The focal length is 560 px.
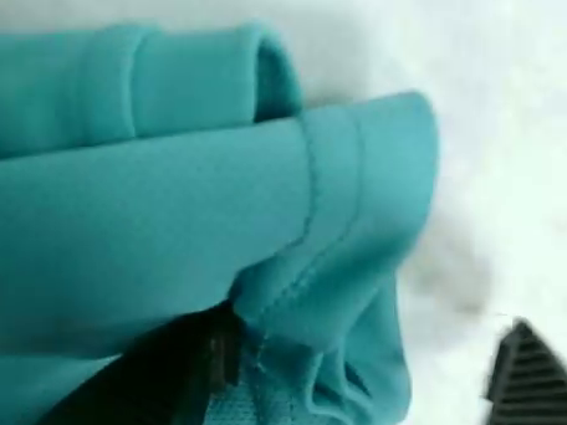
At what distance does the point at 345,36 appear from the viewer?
0.086 meters

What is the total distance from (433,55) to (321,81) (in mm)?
17

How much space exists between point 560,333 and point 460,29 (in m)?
0.068

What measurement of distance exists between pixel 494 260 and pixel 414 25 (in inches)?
1.86

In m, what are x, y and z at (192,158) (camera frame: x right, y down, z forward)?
(-0.014, -0.008, 0.087)

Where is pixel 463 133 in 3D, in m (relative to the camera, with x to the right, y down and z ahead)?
(0.029, -0.013, 0.094)

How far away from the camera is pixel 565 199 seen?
0.100 meters

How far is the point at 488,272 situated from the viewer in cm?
10.9

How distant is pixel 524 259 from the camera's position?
0.351ft

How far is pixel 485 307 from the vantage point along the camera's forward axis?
114 mm

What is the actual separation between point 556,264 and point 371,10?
6.0cm

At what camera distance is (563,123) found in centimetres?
9.3

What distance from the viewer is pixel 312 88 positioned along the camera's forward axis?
89 mm

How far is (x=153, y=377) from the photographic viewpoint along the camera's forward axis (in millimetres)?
101

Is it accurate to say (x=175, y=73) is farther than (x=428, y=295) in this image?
No

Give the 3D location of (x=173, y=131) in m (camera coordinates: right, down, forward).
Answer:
(-0.018, -0.013, 0.090)

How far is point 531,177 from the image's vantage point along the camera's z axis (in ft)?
0.321
